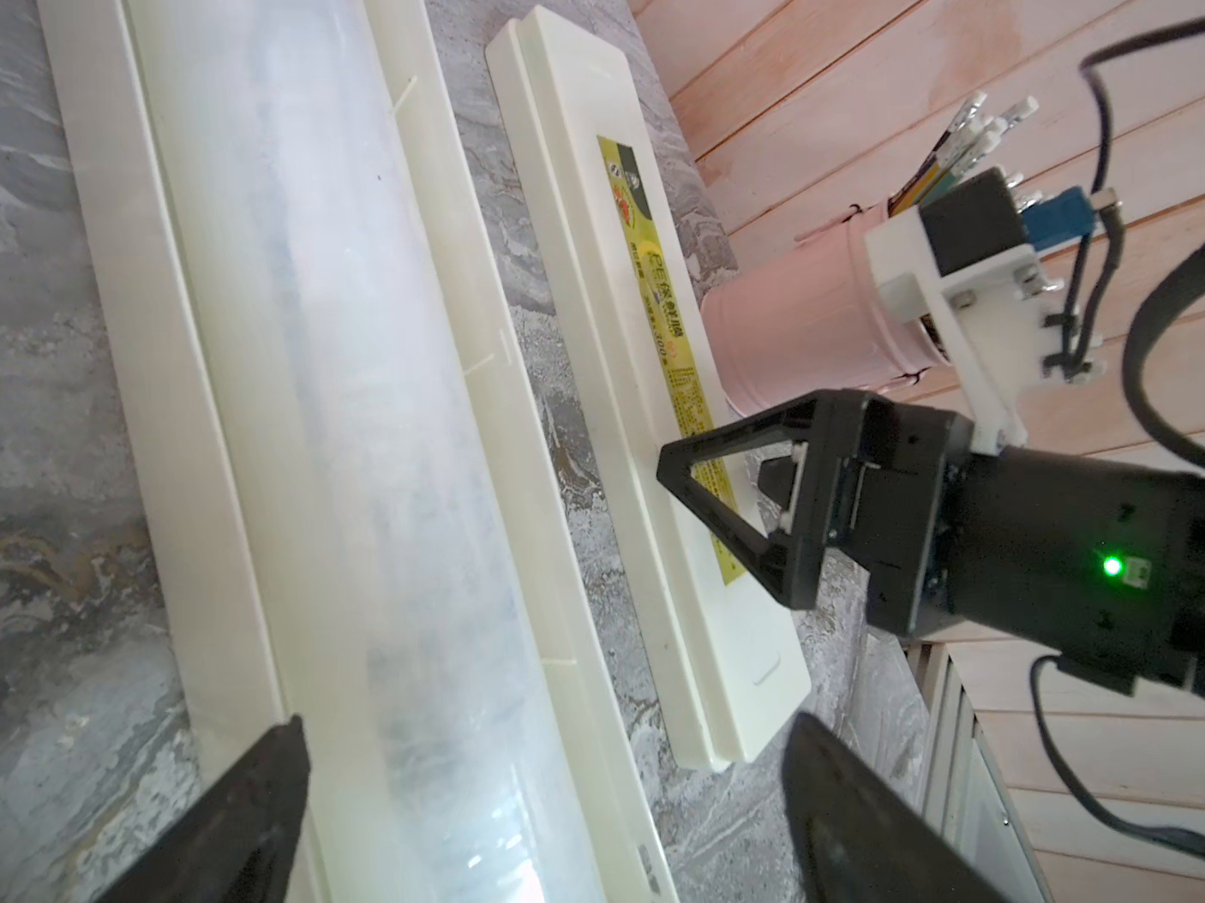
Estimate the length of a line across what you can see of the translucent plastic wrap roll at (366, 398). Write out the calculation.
True size ≈ 5.1 cm
Endpoints: (227, 435), (460, 374)
Size in the image = √((460 - 227)² + (435 - 374)²) = 241 px
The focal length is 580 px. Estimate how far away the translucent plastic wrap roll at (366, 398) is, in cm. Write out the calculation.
Depth = focal length × true size / size in the image = 580 × 5.1 / 241 = 12.3 cm
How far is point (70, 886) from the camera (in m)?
0.123
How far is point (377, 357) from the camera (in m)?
0.124
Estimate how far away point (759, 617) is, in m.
0.270
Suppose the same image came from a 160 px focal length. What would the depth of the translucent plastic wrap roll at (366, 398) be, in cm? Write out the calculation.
Depth = focal length × true size / size in the image = 160 × 5.1 / 241 = 3.4 cm
